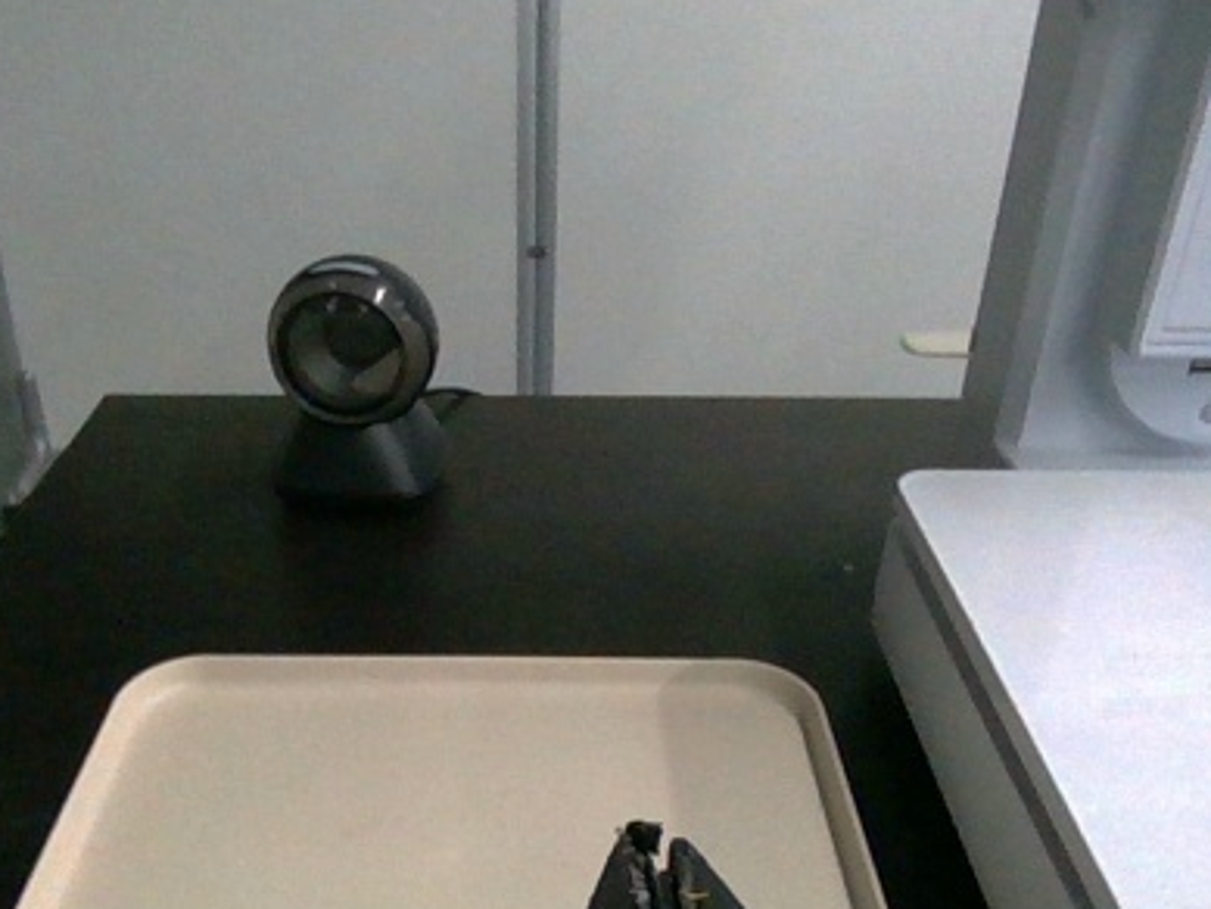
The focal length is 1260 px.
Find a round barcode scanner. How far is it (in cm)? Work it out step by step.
Position in the image: (353, 337)
Opposite edges: (348, 256), (362, 501)
Size in the image = √((362 - 348)² + (501 - 256)²) = 245 px
True size ≈ 13.3 cm
Depth = focal length × true size / size in the image = 1260 × 13.3 / 245 = 68.4 cm
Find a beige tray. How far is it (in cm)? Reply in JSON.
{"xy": [315, 866], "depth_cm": 47.6}
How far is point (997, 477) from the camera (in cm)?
55.2
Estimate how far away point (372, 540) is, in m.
0.684
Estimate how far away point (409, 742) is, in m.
0.537
